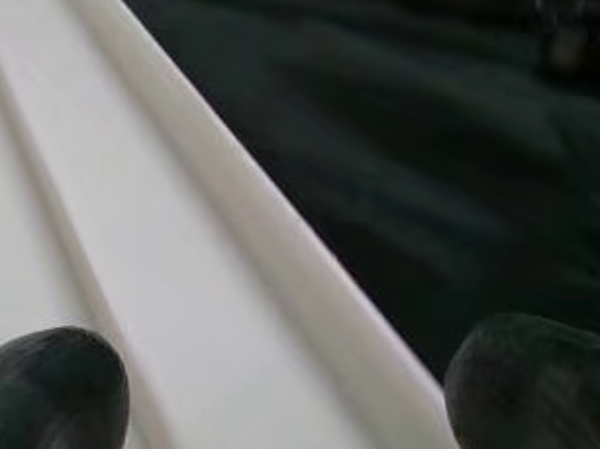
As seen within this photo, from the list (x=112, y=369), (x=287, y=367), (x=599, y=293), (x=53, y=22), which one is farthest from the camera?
(x=53, y=22)

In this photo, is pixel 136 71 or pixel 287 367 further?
pixel 136 71

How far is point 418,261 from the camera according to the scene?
0.23 m

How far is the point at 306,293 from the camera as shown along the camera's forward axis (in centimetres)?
17.4

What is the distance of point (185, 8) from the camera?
1.124 ft

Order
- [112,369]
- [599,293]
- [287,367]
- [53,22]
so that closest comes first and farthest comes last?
1. [112,369]
2. [287,367]
3. [599,293]
4. [53,22]

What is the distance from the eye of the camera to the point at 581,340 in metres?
0.08

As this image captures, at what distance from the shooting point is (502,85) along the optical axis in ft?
0.93

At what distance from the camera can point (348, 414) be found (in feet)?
0.50

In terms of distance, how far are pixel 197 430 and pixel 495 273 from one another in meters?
0.12

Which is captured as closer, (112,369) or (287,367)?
(112,369)

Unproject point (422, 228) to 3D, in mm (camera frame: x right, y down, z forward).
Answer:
(36, 2, 243)

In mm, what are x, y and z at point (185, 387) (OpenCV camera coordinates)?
(-23, 32, 155)

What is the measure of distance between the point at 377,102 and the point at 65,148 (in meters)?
0.11

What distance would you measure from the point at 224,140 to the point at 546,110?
11.9cm

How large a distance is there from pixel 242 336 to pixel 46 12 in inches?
7.32

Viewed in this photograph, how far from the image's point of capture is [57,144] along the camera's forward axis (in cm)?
22.6

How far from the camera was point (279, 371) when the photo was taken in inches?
6.31

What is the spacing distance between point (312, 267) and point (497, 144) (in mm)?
116

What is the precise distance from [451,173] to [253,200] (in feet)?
0.29

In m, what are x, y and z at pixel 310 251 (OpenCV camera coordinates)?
(0.002, 0.006, 0.171)

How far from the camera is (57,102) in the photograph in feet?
0.81
